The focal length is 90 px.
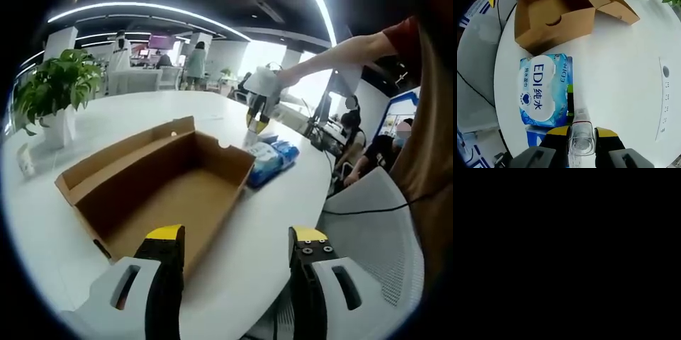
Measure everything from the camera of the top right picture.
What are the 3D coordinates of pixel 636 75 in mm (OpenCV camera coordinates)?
(167, -23, 175)

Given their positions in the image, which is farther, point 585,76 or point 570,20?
point 585,76

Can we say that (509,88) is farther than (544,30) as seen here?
Yes

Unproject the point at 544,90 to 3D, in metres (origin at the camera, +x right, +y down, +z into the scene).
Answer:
(-0.039, 0.011, 0.137)

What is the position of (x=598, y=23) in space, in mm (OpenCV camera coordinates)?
(74, -170, 193)

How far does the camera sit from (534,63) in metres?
0.144

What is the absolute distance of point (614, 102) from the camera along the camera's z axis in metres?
0.181

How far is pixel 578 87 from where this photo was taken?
0.194m

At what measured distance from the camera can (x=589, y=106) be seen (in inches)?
7.45

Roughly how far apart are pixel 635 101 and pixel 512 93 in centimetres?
33.3

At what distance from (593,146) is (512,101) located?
24.2 centimetres

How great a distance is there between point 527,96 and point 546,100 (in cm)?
3.5

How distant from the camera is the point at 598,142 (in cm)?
6.7

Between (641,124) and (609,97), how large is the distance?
13.4cm

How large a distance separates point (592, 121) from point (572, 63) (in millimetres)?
139

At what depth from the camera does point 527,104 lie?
137 millimetres

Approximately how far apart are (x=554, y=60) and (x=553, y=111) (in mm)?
85

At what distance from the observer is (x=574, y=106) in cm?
19.4

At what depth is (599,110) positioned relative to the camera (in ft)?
0.609

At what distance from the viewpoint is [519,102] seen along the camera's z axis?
0.140 meters
